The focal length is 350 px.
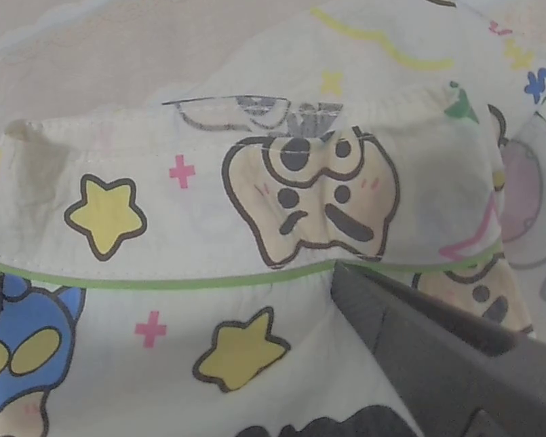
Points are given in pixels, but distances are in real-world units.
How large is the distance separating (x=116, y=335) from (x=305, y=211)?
0.183ft

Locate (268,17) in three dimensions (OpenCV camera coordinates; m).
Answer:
(0.002, -0.070, 0.114)

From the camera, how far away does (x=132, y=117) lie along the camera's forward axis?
0.089 m

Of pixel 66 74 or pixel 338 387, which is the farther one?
pixel 66 74

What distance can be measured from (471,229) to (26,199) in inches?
4.52

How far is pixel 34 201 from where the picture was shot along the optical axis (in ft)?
0.275

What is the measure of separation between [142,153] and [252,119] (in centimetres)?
3.1

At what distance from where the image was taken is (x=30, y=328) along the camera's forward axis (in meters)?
0.083

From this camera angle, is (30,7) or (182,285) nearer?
(182,285)

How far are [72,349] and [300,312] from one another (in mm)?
58

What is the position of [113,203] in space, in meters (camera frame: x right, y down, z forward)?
(-0.042, -0.002, 0.089)

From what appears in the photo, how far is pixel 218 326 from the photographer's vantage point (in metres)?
0.085

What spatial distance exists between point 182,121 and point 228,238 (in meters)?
0.033

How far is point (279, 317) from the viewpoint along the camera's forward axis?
8.6 cm

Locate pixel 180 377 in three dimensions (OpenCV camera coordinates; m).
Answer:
(-0.020, 0.039, 0.084)

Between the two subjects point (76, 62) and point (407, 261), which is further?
point (76, 62)

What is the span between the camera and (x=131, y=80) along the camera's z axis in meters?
0.113

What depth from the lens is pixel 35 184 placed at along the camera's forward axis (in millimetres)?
84

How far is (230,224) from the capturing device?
88mm

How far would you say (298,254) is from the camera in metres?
0.086

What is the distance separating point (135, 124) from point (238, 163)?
31 millimetres
